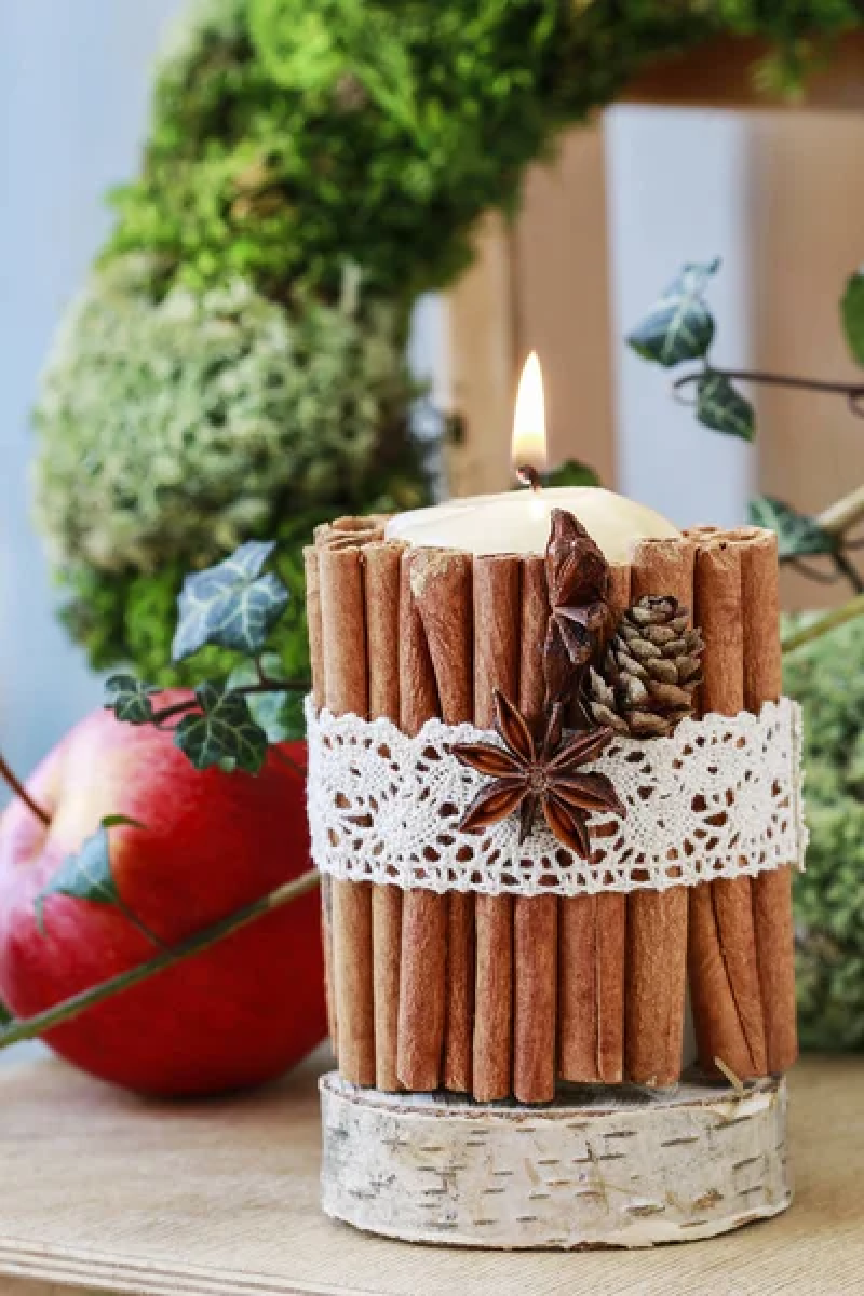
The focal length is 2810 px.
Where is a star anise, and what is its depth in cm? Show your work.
Pixel: (573, 605)
Edges: (564, 700), (575, 519)
Size in pixels = √((575 − 564)² + (700 − 519)²) = 181 px
Physical size ≈ 2.6 cm
Distance = focal length × physical size / size in pixels = 2810 × 2.6 / 181 = 40.4 cm
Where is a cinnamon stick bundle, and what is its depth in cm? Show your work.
Pixel: (385, 707)
Edges: (381, 543), (385, 1091)
Size in pixels = √((385 − 381)² + (1091 − 543)²) = 548 px
Physical size ≈ 8.1 cm
Distance = focal length × physical size / size in pixels = 2810 × 8.1 / 548 = 41.5 cm
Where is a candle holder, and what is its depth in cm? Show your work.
Pixel: (554, 886)
Edges: (554, 517), (567, 1243)
Size in pixels = √((567 − 554)² + (1243 − 517)²) = 726 px
Physical size ≈ 10.6 cm
Distance = focal length × physical size / size in pixels = 2810 × 10.6 / 726 = 41.0 cm
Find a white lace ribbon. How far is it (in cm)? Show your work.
Pixel: (644, 849)
Edges: (312, 811), (800, 802)
Size in pixels = √((800 − 312)² + (811 − 802)²) = 488 px
Physical size ≈ 7.2 cm
Distance = focal length × physical size / size in pixels = 2810 × 7.2 / 488 = 41.5 cm
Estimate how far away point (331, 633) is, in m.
0.419
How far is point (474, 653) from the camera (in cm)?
40.8
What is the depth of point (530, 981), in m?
0.409
